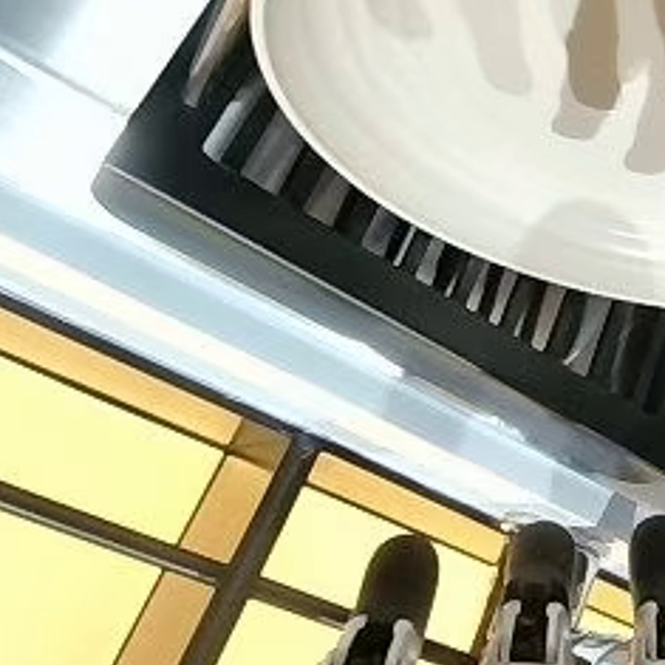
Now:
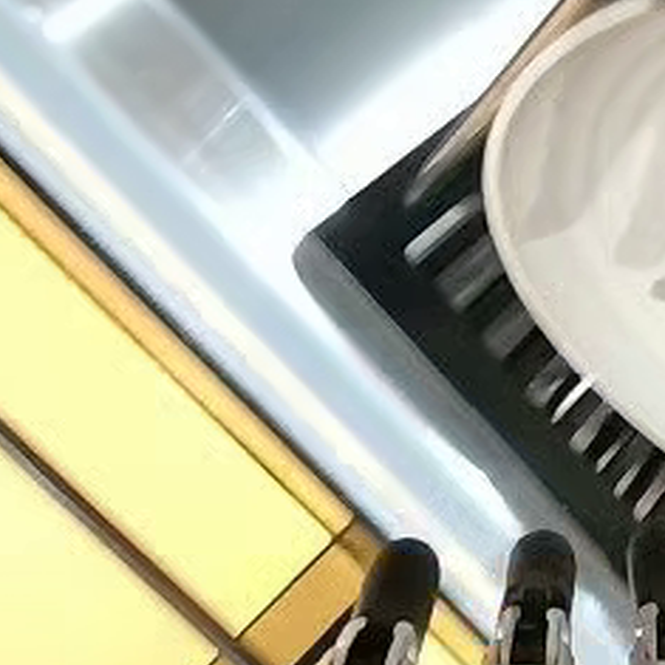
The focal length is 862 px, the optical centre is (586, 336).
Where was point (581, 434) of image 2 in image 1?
[422, 271]
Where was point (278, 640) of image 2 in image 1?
[213, 541]
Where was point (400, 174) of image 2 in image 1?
[171, 80]
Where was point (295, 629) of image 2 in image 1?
[224, 526]
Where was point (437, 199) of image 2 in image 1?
[216, 95]
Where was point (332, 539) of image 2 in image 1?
[227, 446]
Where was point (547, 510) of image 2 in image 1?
[405, 343]
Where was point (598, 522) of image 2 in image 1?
[451, 339]
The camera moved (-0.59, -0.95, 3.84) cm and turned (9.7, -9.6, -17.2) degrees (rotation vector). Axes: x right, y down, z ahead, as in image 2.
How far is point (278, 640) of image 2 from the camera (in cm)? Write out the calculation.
In image 1: (213, 541)
Lens distortion: small
With the camera's turn undone = (213, 541) rotated by (-9.7, 9.6, 17.2) degrees = (297, 584)
Shift in y = 584 − 640 = -56 px
Pixels from centre = 584 − 336 = 248 px
Depth = (focal length × move down − pixels from centre × move ahead) ÷ shift = (862 × (-0.95) − 248 × 3.84) ÷ (-56) = (-818.9 − 952.32) ÷ (-56) = -1771.22 ÷ (-56) = 31.6 cm
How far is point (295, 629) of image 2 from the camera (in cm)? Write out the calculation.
In image 1: (224, 526)
Lens distortion: small
With the camera's turn undone = (224, 526) rotated by (-9.7, 9.6, 17.2) degrees = (312, 573)
Shift in y = 573 − 629 = -56 px
Pixels from centre = 573 − 336 = 237 px
Depth = (focal length × move down − pixels from centre × move ahead) ÷ shift = (862 × (-0.95) − 237 × 3.84) ÷ (-56) = (-818.9 − 910.08) ÷ (-56) = -1728.98 ÷ (-56) = 30.9 cm
